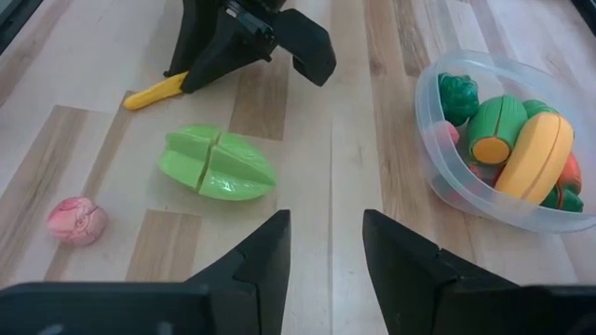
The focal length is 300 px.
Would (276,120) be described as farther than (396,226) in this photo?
Yes

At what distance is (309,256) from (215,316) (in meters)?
0.186

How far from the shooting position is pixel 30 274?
0.176m

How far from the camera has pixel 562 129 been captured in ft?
0.746

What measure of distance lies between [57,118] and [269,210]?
0.173m

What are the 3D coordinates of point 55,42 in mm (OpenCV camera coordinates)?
(-209, -109, 257)

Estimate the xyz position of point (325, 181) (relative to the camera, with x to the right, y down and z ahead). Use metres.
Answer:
(0.021, 0.010, 0.249)

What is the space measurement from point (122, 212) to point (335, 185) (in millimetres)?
157

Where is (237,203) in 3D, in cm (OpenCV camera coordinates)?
(-4.6, 2.5, 22.4)

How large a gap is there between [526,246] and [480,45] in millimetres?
274

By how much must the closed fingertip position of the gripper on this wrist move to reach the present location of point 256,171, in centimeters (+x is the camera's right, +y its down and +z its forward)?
(-3.9, -1.7, 9.5)

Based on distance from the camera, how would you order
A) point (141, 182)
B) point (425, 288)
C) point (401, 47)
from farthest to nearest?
point (401, 47) → point (141, 182) → point (425, 288)

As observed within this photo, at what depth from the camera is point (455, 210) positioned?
264mm

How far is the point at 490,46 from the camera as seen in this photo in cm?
40.4

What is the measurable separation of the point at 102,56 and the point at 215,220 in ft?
0.591

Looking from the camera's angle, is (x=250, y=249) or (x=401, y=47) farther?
(x=401, y=47)

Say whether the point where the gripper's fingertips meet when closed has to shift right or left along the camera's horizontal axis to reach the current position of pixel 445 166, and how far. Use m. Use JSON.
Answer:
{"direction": "right", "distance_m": 0.100}

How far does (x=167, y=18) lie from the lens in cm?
29.9

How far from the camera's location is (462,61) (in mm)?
294

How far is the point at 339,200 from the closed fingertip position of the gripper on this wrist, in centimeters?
13.7

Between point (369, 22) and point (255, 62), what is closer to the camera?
point (255, 62)

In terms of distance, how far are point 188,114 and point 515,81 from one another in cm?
32.6

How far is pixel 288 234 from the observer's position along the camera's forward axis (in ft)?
0.296

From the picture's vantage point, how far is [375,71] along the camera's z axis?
12.95 inches

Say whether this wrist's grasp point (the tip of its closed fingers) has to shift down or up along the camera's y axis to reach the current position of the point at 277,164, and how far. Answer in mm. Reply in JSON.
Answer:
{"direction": "up", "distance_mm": 23}

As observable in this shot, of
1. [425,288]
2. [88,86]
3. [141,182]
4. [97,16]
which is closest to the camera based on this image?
[425,288]

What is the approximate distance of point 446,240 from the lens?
0.248 m
